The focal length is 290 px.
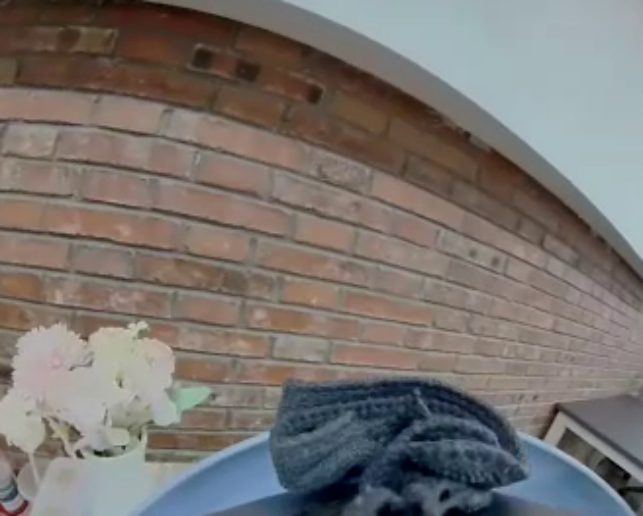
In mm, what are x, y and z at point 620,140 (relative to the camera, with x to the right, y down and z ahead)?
(776, -389, 570)

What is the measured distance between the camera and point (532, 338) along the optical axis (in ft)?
2.64

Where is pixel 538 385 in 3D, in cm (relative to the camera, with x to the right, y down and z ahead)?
(83.2, 46.4, 87.1)

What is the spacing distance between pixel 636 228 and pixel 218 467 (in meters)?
1.22

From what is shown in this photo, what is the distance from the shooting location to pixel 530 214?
0.71m

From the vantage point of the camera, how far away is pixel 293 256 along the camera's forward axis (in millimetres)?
574

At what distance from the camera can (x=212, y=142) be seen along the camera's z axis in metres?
0.52

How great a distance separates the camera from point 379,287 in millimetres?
630

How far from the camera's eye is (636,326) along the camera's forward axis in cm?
108.8

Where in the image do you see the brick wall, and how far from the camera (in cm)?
(153,210), 50.5 cm

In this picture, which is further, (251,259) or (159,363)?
(251,259)

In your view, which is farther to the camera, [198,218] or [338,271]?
[338,271]

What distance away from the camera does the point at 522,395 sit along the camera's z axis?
853 mm

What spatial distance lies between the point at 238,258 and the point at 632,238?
1153 mm

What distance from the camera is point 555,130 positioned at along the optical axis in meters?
0.51

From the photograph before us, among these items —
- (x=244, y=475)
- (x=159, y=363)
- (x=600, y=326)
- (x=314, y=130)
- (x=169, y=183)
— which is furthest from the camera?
(x=600, y=326)

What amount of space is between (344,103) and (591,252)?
99.3 cm

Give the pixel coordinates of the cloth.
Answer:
(400, 505)

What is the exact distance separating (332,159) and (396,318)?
1.196ft
